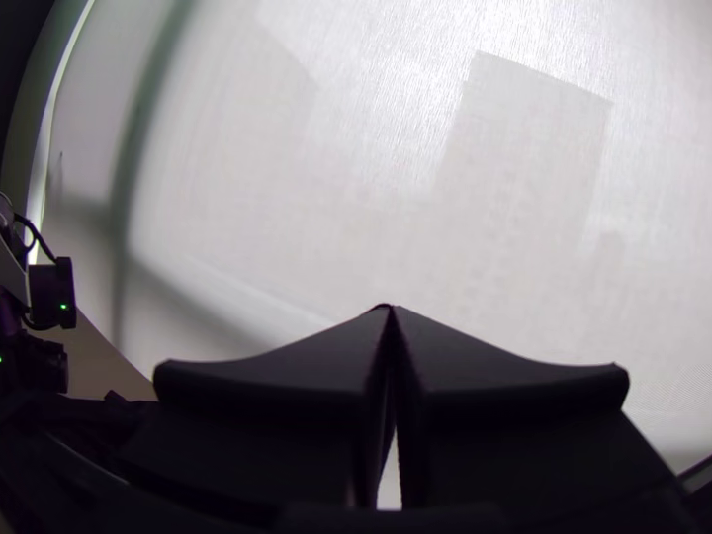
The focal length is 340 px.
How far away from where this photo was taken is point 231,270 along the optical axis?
0.509 metres

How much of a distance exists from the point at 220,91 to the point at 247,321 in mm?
372

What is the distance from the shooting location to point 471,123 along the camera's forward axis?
0.378 m

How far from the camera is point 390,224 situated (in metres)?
0.428

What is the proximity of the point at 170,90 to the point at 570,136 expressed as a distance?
0.658 meters

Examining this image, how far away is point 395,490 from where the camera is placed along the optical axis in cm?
43.2

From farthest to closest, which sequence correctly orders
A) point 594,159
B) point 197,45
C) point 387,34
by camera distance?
point 197,45 → point 387,34 → point 594,159

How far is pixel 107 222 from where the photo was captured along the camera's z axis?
0.589 metres

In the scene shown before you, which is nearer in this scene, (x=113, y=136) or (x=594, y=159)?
(x=594, y=159)

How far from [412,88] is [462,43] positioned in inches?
3.78

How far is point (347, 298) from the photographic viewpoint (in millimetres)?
461

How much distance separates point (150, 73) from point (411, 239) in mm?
601

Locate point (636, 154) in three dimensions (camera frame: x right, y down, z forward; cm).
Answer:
(36.9, -13.9, 31.7)

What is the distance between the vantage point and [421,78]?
0.385 m

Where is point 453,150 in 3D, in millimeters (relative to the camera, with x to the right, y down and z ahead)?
(119, -143, 390)

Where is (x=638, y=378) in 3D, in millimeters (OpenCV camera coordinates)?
(417, 189, 364)

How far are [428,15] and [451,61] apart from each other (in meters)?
0.083

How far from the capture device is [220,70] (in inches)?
18.27

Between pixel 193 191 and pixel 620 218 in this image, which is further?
pixel 193 191

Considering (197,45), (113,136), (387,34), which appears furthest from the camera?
(113,136)

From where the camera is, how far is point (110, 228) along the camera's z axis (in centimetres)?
58.8

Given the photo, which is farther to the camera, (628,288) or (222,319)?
(222,319)

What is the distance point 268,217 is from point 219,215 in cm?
9.3
